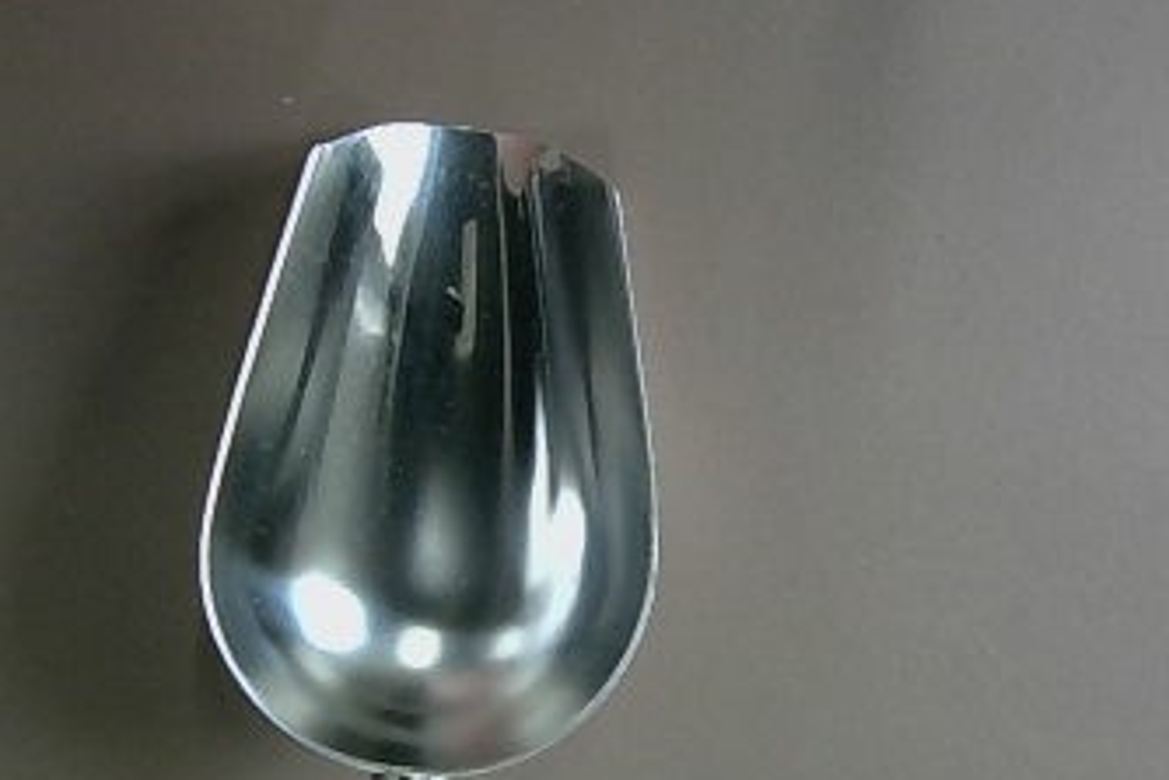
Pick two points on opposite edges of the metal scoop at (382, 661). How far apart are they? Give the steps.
Physical span ≈ 8.3 cm
Edges: (209, 619), (590, 712)
Span in pixels = sqrt((590 - 209)^2 + (712 - 619)^2) = 392 px
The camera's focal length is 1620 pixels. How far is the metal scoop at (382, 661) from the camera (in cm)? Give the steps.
Depth = focal length * physical span / span in pixels = 1620 * 8.3 / 392 = 34.3 cm
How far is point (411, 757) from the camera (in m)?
0.346
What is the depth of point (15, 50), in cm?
36.6
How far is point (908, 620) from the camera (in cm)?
41.2
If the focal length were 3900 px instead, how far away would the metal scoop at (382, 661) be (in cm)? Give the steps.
Depth = focal length * physical span / span in pixels = 3900 * 8.3 / 392 = 82.6 cm
